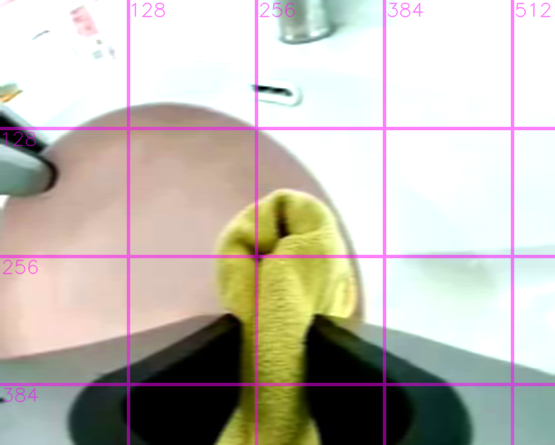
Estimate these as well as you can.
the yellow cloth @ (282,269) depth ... 9.8 cm.
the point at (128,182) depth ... 17.2 cm.
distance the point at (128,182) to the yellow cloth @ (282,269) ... 13.0 cm.
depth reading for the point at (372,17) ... 18.3 cm.
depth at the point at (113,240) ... 17.3 cm.
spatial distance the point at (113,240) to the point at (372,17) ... 25.4 cm.
